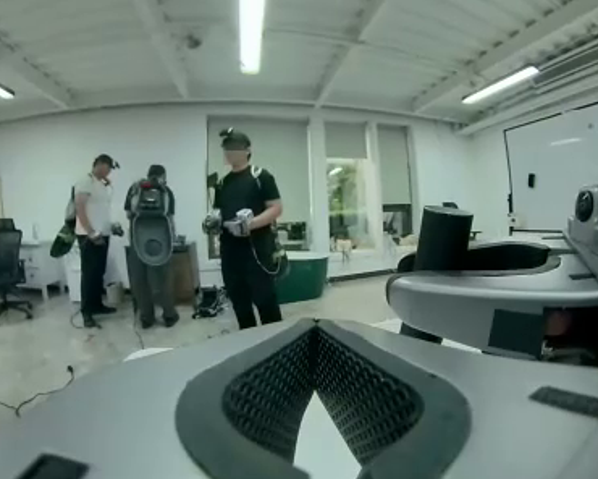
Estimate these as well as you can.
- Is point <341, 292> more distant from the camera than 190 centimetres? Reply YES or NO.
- YES
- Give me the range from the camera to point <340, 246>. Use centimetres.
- approximately 373.4 centimetres
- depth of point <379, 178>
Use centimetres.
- approximately 374.5 centimetres
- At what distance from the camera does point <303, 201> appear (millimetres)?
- approximately 3658 millimetres
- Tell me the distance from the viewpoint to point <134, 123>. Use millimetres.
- approximately 2900 millimetres
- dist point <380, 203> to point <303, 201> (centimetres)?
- approximately 127.1 centimetres
